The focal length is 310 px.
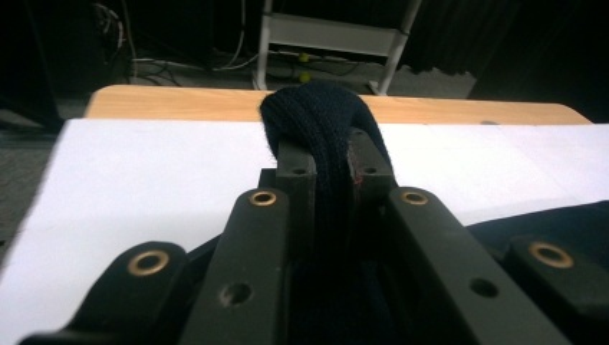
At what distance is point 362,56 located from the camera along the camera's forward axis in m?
2.002

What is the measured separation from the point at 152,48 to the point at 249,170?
1671 mm

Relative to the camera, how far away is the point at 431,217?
6.6 cm

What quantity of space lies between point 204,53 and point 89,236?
1.421 meters

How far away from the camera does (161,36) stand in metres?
1.534

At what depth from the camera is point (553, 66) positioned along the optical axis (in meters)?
1.244

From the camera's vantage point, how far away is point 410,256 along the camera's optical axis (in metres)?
0.062

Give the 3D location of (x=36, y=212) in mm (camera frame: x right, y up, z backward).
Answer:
(-192, -28, -222)

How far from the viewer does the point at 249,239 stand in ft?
0.200

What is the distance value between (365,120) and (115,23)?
173.3 centimetres

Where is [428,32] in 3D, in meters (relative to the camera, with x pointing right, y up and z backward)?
(0.861, 0.977, -2.155)

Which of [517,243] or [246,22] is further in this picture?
[246,22]

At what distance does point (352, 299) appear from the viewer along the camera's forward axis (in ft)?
0.305

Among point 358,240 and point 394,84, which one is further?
point 394,84

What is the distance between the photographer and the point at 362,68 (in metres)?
2.120

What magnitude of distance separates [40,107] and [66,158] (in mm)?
1115

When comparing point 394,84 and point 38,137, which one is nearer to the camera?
point 38,137

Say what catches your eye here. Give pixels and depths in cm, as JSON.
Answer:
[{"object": "sweater", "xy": [323, 122], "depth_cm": 9.7}]
